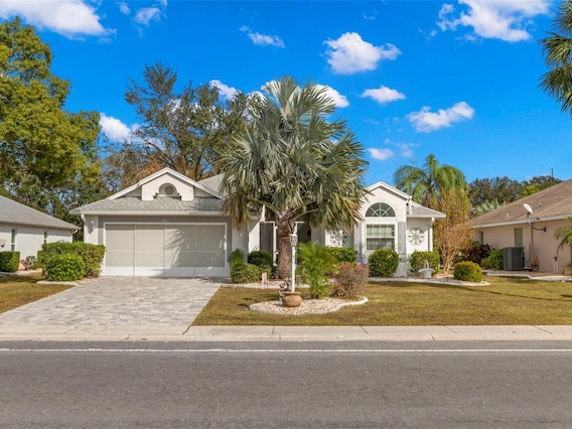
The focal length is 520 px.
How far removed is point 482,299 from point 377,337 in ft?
22.8

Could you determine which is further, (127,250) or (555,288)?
(127,250)

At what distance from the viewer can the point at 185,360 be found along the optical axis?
26.8 ft

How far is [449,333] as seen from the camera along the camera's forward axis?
10373mm

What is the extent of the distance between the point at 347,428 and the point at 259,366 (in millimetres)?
2852

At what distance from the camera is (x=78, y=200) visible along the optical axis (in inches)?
1804

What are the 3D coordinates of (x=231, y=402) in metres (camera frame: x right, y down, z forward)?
(-0.62, 2.13, 5.86)

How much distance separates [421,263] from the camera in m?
23.6

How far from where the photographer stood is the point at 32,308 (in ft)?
45.1

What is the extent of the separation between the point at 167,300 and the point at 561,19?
13949mm

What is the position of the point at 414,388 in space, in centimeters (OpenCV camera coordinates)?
(161, 217, 646)

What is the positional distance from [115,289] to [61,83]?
856 cm

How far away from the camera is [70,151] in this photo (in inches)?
746

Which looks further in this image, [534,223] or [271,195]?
[534,223]

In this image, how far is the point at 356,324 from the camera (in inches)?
450

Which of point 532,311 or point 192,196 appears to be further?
point 192,196

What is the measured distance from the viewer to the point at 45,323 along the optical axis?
38.1ft

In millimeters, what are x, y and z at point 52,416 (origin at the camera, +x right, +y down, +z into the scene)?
(-2421, 2096, 5350)

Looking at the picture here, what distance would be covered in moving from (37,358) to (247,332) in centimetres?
386

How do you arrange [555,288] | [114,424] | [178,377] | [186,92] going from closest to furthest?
1. [114,424]
2. [178,377]
3. [555,288]
4. [186,92]

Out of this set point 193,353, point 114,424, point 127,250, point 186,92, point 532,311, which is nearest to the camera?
point 114,424

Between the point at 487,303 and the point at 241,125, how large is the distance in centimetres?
3029

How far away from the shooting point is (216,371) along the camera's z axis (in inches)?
291
